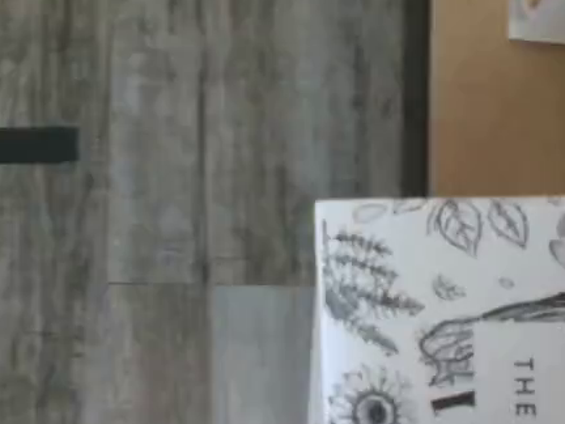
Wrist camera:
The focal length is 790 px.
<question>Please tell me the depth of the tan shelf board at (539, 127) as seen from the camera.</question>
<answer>Around 337 millimetres.</answer>
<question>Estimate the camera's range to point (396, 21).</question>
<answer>Around 421 millimetres.</answer>
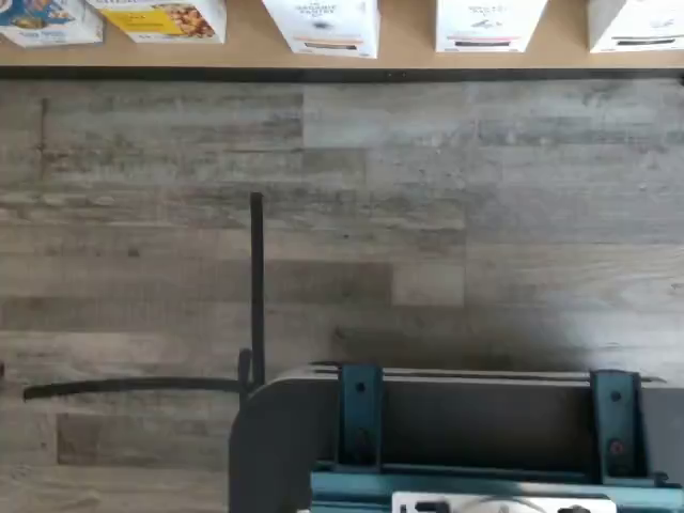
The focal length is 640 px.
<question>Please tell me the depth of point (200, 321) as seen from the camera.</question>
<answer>Around 997 millimetres.</answer>
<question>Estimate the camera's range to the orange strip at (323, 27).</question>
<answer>Around 803 millimetres.</answer>
